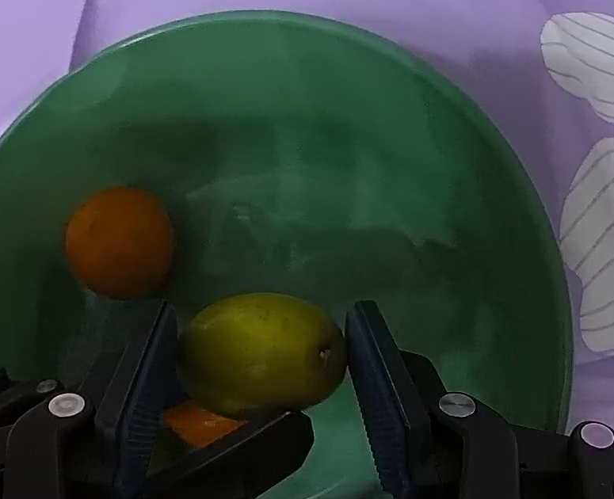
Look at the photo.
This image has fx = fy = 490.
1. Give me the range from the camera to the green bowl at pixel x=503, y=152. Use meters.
0.101 meters from the camera.
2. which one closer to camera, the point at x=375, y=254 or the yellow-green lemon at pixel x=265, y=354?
The yellow-green lemon at pixel x=265, y=354 is closer.
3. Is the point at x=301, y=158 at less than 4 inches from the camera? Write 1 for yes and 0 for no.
0
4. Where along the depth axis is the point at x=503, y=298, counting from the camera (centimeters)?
Depth: 12.2 centimeters.
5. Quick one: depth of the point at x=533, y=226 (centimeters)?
The depth is 9.5 centimeters.
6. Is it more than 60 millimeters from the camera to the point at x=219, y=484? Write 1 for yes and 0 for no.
1
